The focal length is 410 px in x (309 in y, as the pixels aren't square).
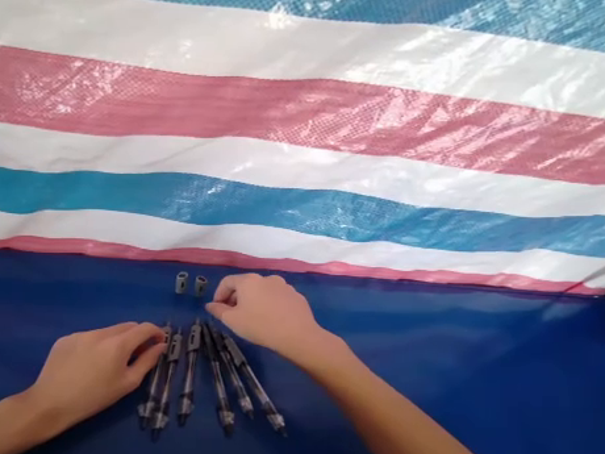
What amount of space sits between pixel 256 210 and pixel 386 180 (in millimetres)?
137

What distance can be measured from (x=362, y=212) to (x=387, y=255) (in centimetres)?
10.2

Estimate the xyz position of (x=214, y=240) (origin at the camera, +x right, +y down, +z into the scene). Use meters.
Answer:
(-0.104, 0.021, 0.489)

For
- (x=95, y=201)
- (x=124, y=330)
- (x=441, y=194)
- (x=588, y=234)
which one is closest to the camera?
(x=124, y=330)

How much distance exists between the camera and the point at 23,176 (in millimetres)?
367

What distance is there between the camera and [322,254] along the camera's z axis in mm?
529

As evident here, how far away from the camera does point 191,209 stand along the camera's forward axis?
0.450 meters

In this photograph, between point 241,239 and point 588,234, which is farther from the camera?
point 588,234

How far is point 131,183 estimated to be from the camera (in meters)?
0.415

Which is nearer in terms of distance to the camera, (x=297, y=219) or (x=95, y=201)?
(x=95, y=201)

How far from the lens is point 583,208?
547 millimetres

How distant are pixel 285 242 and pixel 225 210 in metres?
0.095

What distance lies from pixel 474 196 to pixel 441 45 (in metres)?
0.188

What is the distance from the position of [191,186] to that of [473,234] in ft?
1.081

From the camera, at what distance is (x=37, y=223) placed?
0.431 meters

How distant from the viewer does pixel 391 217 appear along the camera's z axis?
0.492m

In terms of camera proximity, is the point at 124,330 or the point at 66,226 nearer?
the point at 124,330

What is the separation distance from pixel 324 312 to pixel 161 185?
35.3 centimetres

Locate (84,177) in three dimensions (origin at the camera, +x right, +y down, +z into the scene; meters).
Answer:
(-0.215, -0.067, 0.391)

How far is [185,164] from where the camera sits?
40.5 cm

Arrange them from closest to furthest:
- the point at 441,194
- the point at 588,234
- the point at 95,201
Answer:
the point at 95,201
the point at 441,194
the point at 588,234

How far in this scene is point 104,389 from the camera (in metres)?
0.274

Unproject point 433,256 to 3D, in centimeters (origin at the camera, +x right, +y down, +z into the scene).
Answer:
(15.9, 5.1, 56.3)
